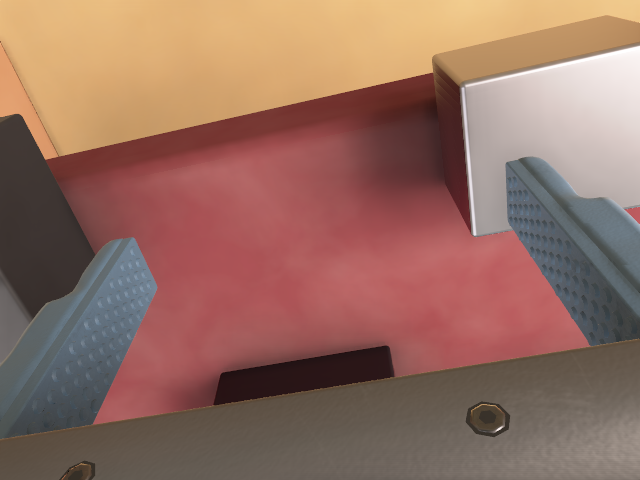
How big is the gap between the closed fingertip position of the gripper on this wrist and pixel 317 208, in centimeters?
8.9

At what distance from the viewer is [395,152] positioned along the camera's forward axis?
22.7cm

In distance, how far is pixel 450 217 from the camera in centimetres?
24.3

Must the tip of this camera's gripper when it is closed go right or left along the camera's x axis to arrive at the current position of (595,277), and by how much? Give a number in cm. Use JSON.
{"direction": "right", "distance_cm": 5.2}

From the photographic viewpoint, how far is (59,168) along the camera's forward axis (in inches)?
10.21

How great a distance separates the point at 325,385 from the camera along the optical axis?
26.7 cm

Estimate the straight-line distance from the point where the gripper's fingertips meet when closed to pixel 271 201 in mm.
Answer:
91

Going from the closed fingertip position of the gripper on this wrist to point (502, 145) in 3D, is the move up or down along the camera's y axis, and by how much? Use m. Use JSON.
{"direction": "up", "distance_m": 0.029}

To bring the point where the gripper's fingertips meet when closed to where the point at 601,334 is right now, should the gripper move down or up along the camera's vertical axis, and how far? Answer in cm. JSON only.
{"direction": "down", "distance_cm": 2.1}

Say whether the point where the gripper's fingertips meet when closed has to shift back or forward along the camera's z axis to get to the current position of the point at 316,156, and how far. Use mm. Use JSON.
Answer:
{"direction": "forward", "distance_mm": 75}

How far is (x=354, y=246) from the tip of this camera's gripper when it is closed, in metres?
0.10

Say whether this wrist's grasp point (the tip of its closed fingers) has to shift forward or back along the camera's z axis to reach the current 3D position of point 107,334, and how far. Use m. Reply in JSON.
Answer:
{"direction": "back", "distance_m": 0.024}

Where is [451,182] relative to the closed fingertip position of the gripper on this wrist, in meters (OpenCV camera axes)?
(0.056, -0.021, 0.062)

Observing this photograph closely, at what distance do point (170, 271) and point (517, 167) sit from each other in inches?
7.21

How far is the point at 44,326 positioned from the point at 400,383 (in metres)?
0.09

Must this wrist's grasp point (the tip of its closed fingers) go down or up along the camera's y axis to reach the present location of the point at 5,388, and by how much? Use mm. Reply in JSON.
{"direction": "down", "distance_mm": 33}

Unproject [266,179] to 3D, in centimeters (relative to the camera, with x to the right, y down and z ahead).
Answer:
(-2.5, -2.8, 23.4)

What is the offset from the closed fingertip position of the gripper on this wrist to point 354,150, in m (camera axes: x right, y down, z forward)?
(0.016, -0.037, 0.074)

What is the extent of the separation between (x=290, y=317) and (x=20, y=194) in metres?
0.14

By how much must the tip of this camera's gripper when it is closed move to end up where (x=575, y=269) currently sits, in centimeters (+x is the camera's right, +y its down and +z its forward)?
(5.2, 0.9, -5.0)
